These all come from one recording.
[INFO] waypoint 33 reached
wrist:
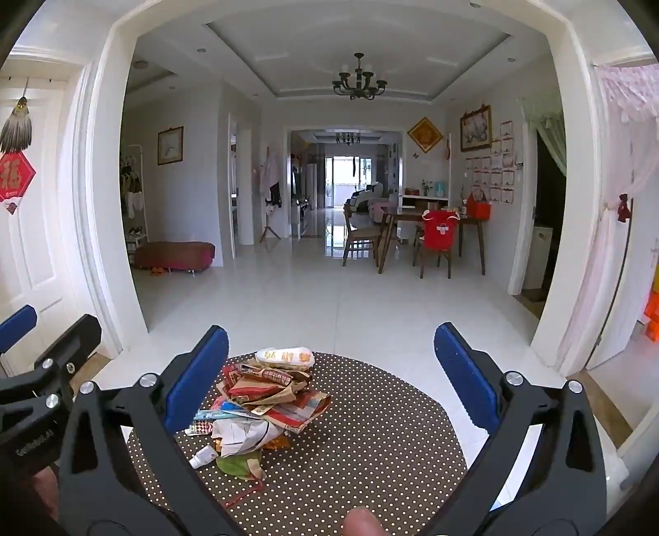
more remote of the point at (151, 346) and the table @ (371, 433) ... the point at (151, 346)
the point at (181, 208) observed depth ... 3.0 metres
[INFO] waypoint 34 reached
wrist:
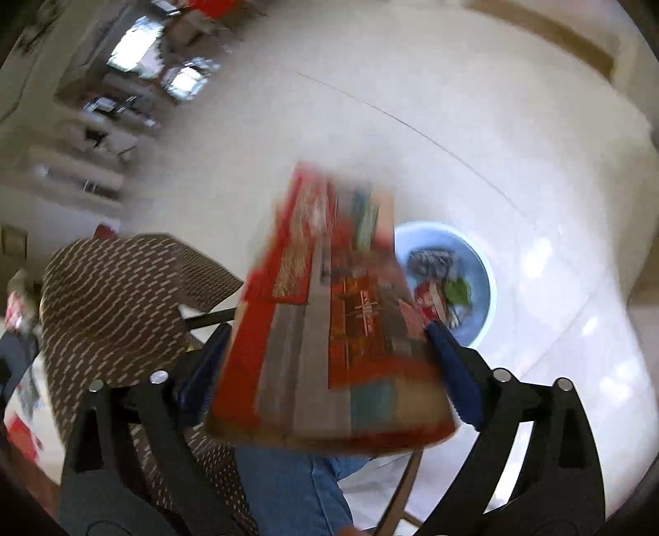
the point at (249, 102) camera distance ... 1.4 metres
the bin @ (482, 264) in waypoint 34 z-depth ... 0.4 metres
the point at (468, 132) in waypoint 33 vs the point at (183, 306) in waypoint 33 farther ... the point at (468, 132) in waypoint 33
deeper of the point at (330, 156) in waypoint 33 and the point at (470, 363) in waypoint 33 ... the point at (330, 156) in waypoint 33
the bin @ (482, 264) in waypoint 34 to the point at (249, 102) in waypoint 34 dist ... 1.6 metres
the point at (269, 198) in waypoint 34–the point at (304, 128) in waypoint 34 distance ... 0.4 metres
